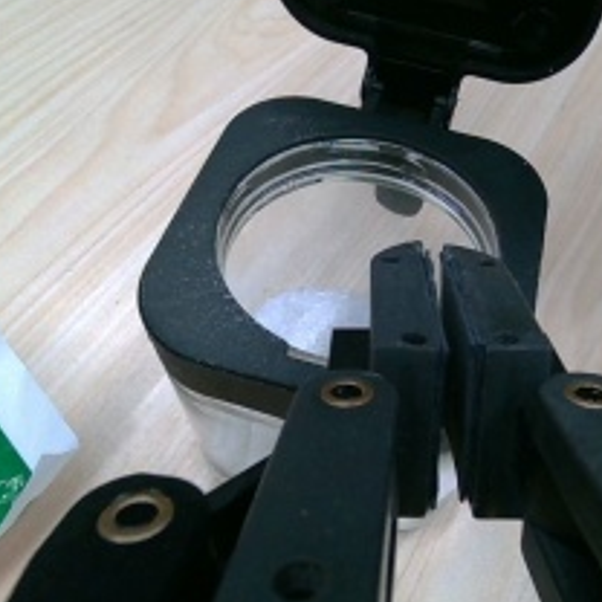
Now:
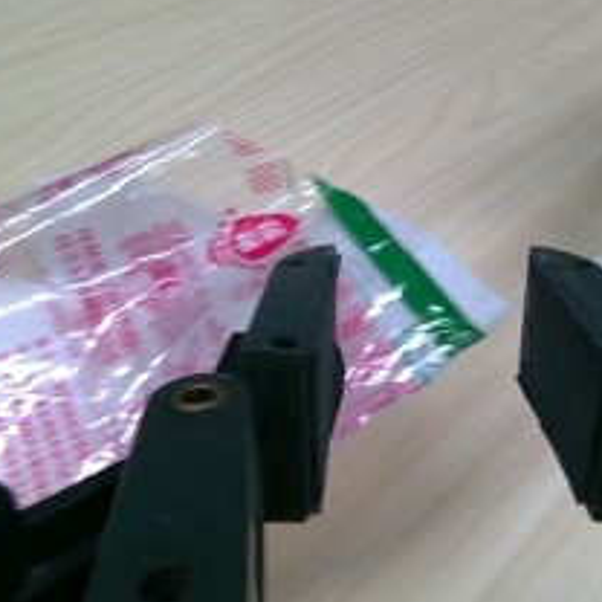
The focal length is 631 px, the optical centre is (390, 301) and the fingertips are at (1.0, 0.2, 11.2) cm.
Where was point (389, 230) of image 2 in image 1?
out of view
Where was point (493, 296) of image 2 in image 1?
[64, 427]
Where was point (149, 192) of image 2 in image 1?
out of view
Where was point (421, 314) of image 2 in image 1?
out of view
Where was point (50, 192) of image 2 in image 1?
out of view
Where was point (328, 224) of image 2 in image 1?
out of view
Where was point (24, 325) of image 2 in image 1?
out of view
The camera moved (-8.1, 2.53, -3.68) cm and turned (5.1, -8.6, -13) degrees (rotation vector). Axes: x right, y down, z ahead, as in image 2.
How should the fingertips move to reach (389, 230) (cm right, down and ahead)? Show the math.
Match in image 1: out of view, so can't triangulate
Estimated depth ≈ 19.7 cm
Right of the camera = (x - centre x) * depth / focal length = (389 - 390) * 19.7 / 631 = 0.0 cm
Down from the camera = (y - centre y) * depth / focal length = (230 - 301) * 19.7 / 631 = -2.2 cm
Offset = (right, down, depth) - fingertips = (0.0, -2.2, 19.7) - (1.0, 0.2, 11.2) = (-1.0, -2.4, 8.5) cm
Between the fingers? no
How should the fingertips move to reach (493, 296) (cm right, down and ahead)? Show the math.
Match in image 1: (64, 427)
Lens distortion: small
Corrected for the turn = (64, 427) rotated by (-5.1, 8.6, 13) degrees = (147, 413)
Parallax in x = 147 - 493 = -346 px
Pixels from centre = 147 - 390 = -243 px
Depth = (focal length * move right - pixels from centre * move ahead) / parallax = (631 * (-8.1) - (-243) * (-3.68)) / (-346) = (-5111.1 - 894.24) / (-346) = -6005.34 / (-346) = 17.4 cm
Right of the camera = (x - centre x) * depth / focal length = (493 - 390) * 17.4 / 631 = 2.8 cm
Down from the camera = (y - centre y) * depth / focal length = (296 - 301) * 17.4 / 631 = -0.1 cm
Offset = (right, down, depth) - fingertips = (2.8, -0.1, 17.4) - (1.0, 0.2, 11.2) = (1.8, -0.3, 6.2) cm
Between the fingers? no
